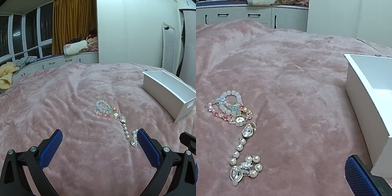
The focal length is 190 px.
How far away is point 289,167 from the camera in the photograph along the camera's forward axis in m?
0.267

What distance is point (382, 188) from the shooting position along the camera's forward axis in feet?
0.243

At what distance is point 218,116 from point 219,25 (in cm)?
56.6

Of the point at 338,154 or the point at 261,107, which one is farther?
the point at 261,107

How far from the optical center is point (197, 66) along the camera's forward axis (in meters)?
0.434

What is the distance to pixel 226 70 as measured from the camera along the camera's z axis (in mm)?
448

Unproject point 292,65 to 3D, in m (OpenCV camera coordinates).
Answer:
(-0.005, -0.098, 0.549)

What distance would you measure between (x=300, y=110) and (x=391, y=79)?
0.294 meters

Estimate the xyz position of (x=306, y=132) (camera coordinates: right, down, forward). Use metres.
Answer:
(0.023, 0.062, 0.326)

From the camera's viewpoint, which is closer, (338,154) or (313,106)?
(338,154)

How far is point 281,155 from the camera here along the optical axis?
28.2 cm

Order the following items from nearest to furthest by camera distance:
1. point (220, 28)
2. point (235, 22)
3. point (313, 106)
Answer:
1. point (313, 106)
2. point (220, 28)
3. point (235, 22)

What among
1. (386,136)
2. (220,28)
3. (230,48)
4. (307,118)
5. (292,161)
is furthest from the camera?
(220,28)

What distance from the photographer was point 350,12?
1240mm

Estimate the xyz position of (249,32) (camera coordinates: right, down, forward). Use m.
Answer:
(-0.186, -0.282, 0.736)

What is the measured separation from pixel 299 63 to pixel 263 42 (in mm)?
183

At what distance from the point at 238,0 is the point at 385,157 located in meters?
2.287

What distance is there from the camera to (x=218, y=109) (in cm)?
33.4

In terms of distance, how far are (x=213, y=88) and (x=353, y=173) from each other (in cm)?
36.1

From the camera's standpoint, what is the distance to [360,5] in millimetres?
1207

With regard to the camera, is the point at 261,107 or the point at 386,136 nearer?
the point at 386,136

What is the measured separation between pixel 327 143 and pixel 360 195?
229mm

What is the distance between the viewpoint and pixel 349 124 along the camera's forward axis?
36.3 cm
